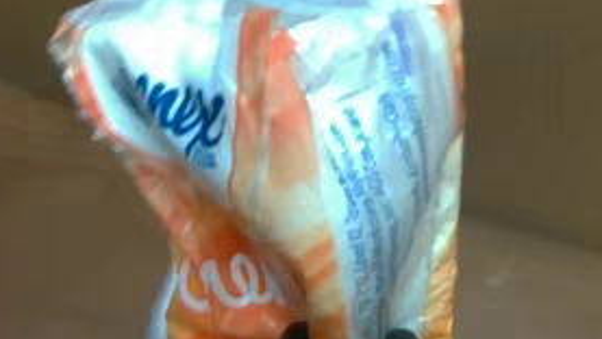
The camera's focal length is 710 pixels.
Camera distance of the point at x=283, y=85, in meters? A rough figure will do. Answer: The camera is 0.08 m from the point at x=283, y=85.
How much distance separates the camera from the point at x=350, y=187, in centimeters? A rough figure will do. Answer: I'd say 8 cm.
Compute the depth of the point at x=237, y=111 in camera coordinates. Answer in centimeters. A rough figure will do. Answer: The point at x=237, y=111 sits about 8 cm away.
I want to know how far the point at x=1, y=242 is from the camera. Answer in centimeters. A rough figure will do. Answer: I'd estimate 43 cm.
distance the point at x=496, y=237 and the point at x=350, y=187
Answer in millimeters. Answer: Somewhere around 365 mm.
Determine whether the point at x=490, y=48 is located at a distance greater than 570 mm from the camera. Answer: No
